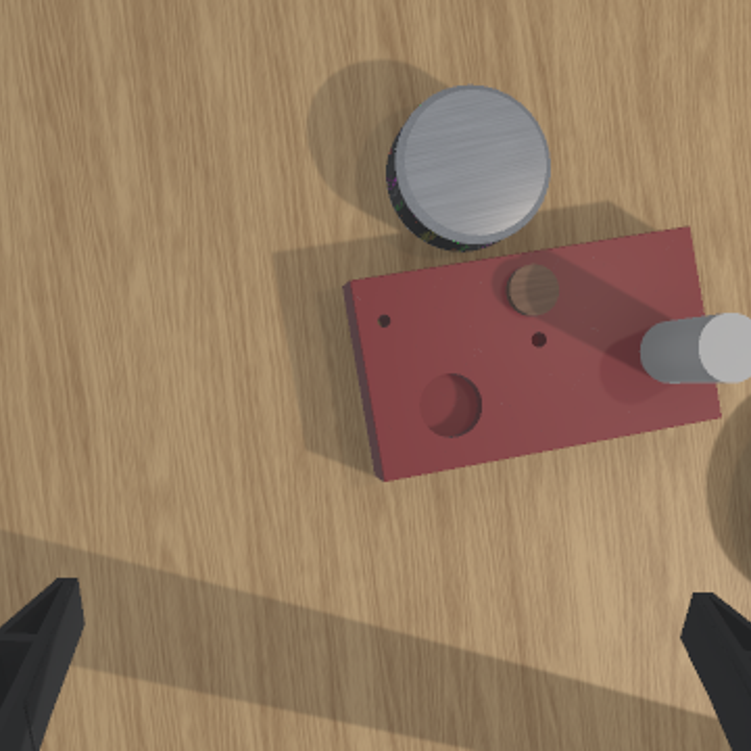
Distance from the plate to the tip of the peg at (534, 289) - 6 millimetres
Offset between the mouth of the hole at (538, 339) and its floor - 11 millimetres
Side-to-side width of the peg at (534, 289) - 27 millimetres
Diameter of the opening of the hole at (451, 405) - 34 millimetres
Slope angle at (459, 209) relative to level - 0 deg
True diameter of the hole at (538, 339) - 8 millimetres
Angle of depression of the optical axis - 80 deg
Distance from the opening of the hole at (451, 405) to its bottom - 9 millimetres
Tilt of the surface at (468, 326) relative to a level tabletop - 0 deg
